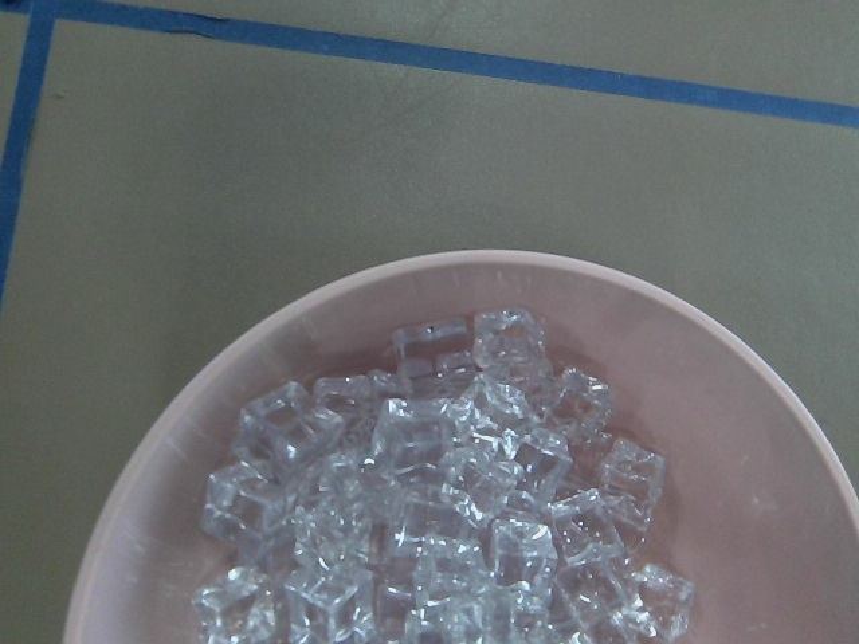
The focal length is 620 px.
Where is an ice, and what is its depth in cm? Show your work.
Position in the image: (236, 611)
Opposite edges: (193, 605), (274, 605)
Span in the image = 274 − 193 = 81 px
Actual span ≈ 2.4 cm
Distance = focal length × actual span ÷ span in the image = 620 × 2.4 ÷ 81 = 18.4 cm
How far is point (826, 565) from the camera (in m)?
0.171
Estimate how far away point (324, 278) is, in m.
0.255
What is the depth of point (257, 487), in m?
0.190
